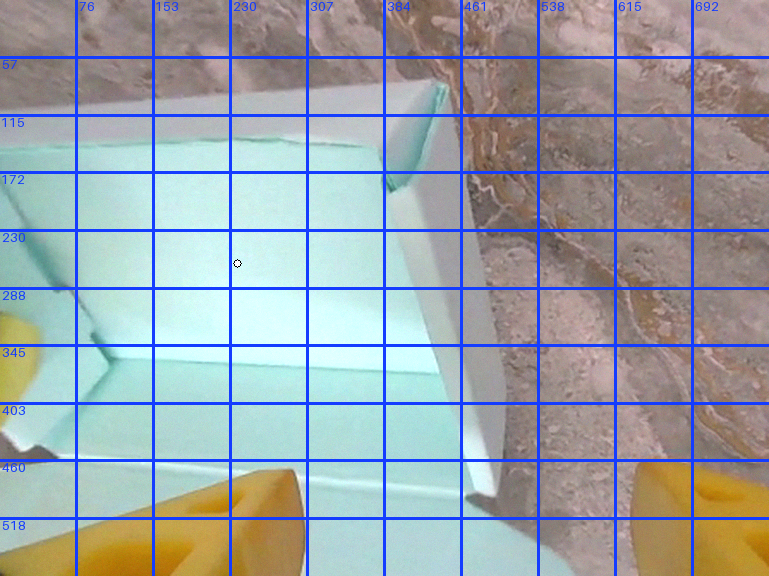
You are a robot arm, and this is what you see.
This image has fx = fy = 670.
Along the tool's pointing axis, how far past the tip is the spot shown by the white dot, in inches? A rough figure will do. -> 4 inches in the pointing direction.
